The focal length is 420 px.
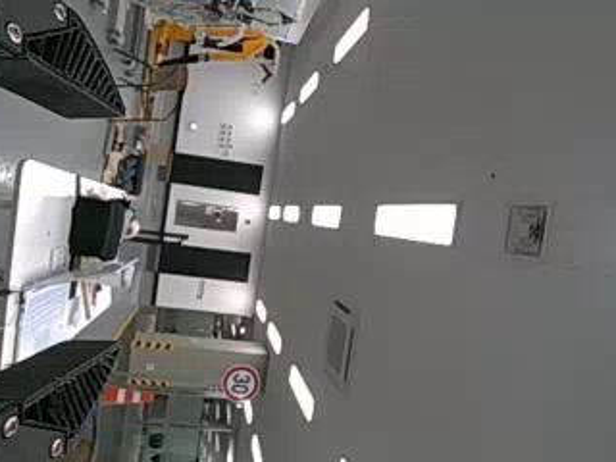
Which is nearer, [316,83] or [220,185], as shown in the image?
[316,83]

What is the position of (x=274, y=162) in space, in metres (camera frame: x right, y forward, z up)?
(-0.766, 9.198, 1.516)

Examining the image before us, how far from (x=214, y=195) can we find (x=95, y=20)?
19.164 feet

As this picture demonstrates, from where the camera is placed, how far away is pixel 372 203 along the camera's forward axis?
4.03 metres

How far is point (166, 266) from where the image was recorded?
8.97 meters

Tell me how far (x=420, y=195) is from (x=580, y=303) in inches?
59.95

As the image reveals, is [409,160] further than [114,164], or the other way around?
[114,164]

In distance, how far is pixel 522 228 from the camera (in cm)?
217.8

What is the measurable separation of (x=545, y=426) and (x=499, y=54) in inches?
78.81

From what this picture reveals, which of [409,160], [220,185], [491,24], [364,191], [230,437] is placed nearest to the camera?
[491,24]

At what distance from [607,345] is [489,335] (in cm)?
66.0

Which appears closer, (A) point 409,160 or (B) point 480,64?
(B) point 480,64

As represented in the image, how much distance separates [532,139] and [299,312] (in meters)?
4.25

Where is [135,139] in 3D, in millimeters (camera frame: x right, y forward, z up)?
(-2185, 5098, 1161)

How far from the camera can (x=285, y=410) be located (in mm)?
5986

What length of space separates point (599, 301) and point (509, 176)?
828mm

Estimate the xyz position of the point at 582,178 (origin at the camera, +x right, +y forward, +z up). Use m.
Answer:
(1.182, 1.894, 0.231)

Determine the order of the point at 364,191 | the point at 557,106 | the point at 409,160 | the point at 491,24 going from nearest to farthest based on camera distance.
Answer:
the point at 557,106 < the point at 491,24 < the point at 409,160 < the point at 364,191

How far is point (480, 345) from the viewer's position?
2.36m

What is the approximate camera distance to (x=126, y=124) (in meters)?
4.62

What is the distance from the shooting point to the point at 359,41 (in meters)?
4.99

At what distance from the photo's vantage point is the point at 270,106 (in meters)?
9.11

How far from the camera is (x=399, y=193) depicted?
3519mm
